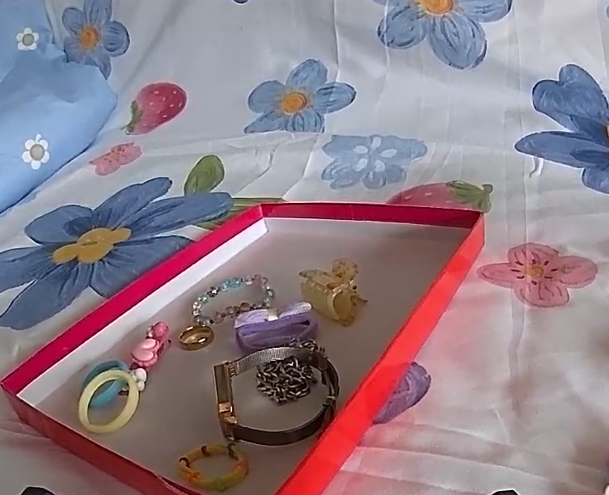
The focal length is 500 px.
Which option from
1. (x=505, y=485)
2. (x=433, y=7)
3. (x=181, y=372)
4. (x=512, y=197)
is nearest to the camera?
(x=505, y=485)

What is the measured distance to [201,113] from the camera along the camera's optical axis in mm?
701

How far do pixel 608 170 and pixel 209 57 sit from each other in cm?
54.3

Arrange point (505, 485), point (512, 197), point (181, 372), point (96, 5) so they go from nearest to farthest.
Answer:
point (505, 485)
point (181, 372)
point (512, 197)
point (96, 5)

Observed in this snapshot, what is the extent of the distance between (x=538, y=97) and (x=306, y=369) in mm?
478

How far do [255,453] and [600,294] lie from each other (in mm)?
237

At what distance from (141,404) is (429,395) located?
15.8 centimetres

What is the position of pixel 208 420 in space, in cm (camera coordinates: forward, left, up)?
(23.9, 4.9, -8.7)

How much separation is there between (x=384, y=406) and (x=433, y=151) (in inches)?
13.98

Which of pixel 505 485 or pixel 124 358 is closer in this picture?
pixel 505 485

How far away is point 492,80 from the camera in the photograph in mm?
558

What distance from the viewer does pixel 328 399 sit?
0.717 feet

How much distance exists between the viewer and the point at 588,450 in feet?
0.585

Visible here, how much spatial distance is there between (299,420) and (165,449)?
68 mm

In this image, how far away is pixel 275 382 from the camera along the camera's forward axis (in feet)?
0.822

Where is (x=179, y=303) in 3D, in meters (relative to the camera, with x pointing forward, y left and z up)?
(0.363, 0.094, -0.041)

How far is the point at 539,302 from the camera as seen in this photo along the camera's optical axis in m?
0.287

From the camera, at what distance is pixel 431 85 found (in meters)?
0.587

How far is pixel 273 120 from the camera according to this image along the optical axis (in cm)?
63.8

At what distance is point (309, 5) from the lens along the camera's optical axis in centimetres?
60.6

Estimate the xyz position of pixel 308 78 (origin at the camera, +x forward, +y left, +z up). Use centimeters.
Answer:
(64.2, -0.8, 22.9)

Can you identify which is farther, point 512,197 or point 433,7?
point 433,7

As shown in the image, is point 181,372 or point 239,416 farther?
point 181,372
